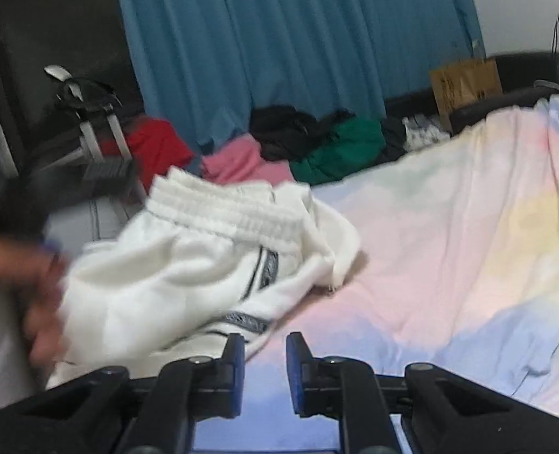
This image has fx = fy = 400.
The scene depth at point (325, 301) is 41 cm.
The real-world distance between point (302, 70) and point (309, 20) is approximately 21 cm.
Comparing point (61, 125) and point (190, 10), the smaller distance from the camera belongs to point (190, 10).
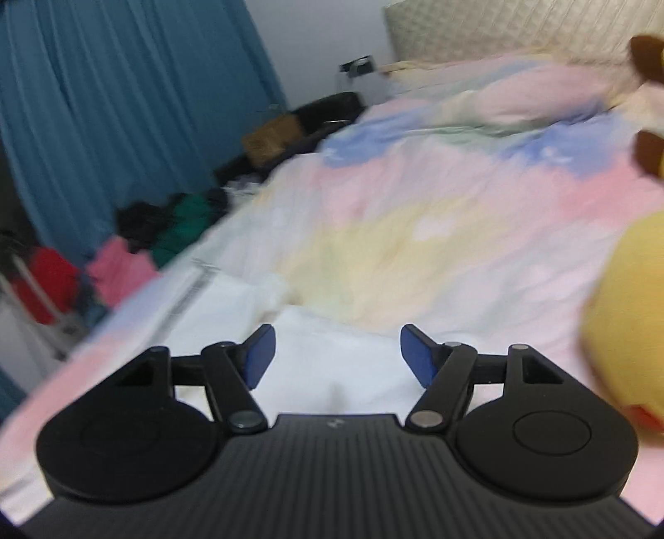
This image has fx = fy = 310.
The scene depth at point (381, 285) is 33 cm.
The real-world distance between point (104, 74) and point (350, 293) is approximately 149 cm.
Comparing point (282, 292) and point (84, 195), the smaller distance from the camera belongs to point (282, 292).
